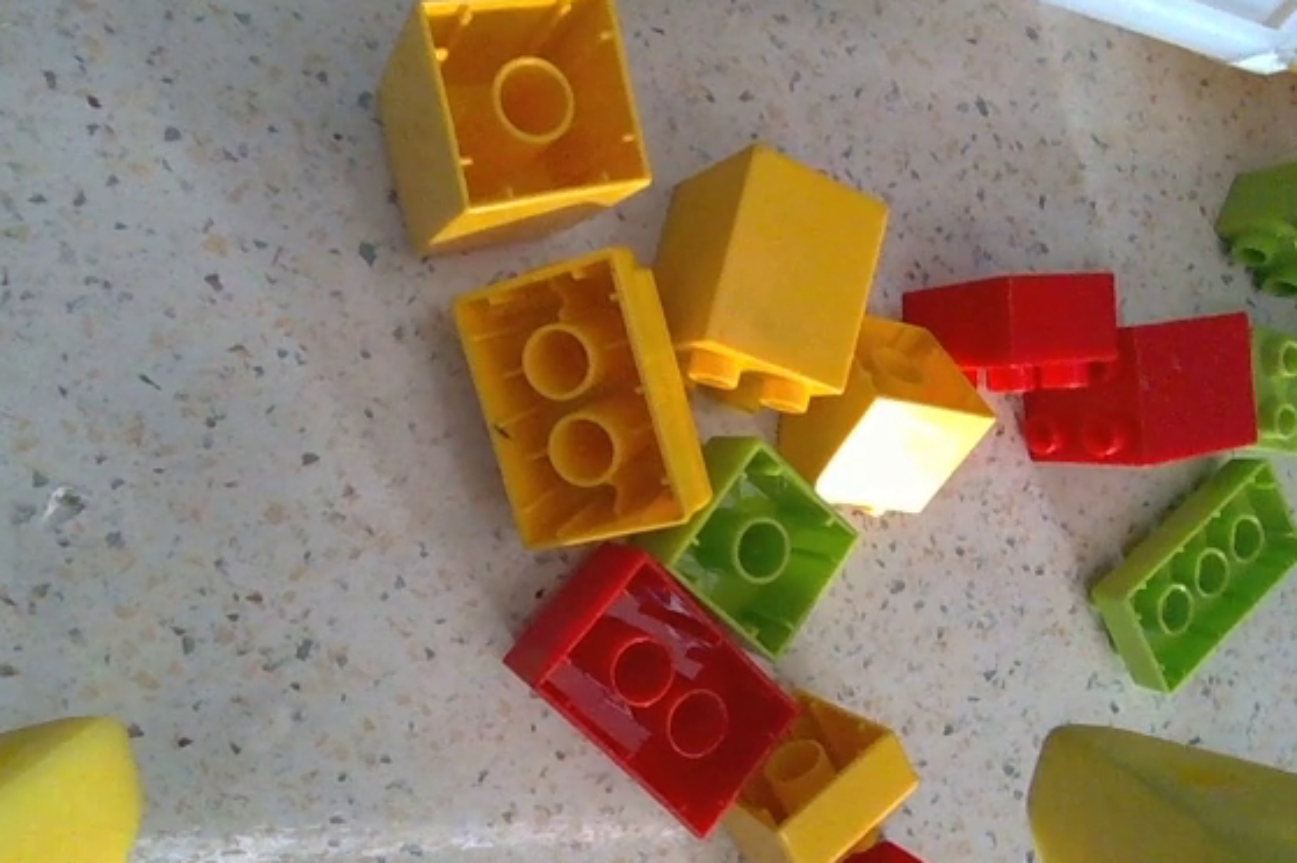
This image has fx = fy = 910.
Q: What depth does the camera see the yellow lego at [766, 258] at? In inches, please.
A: 6.4 inches
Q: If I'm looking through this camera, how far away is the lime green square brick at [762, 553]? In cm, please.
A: 17.8 centimetres
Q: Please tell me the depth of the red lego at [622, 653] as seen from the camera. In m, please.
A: 0.167 metres
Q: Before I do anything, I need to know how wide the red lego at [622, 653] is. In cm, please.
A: 3.1 centimetres
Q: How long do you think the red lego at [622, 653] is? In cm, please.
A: 5.1 centimetres
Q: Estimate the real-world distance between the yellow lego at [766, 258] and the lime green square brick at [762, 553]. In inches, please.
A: 2.3 inches
